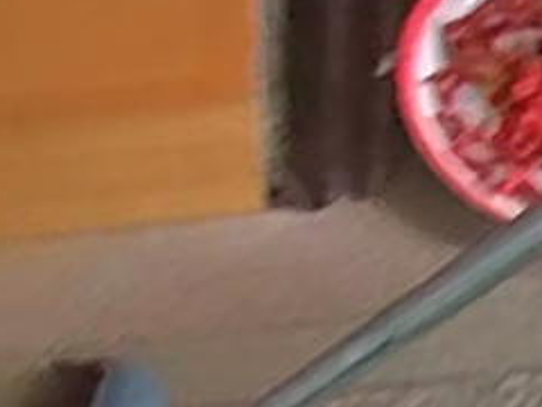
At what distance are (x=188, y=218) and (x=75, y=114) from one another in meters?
0.14

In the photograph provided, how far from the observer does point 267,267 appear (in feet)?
3.67

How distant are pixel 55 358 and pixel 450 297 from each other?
52.8 cm

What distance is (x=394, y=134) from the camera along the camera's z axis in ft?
3.57

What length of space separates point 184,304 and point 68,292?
0.09 meters

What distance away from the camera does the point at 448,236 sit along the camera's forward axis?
1116 millimetres

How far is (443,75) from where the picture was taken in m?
1.19

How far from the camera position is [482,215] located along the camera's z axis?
1.13m

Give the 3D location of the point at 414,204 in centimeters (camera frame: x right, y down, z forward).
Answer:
(11.7, 0.1, 111.9)

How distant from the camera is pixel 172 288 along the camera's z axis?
1111 mm

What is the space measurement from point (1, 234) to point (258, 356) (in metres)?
0.22

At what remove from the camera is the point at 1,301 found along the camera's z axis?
110.2 centimetres

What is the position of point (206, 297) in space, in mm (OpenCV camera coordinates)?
(-50, 74, 1107)

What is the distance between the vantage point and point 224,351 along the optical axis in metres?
1.08

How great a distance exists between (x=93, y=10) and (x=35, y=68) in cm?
6.1

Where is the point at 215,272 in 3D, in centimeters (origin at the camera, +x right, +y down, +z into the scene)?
(-4.4, 5.5, 111.6)

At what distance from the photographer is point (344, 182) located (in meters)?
1.10
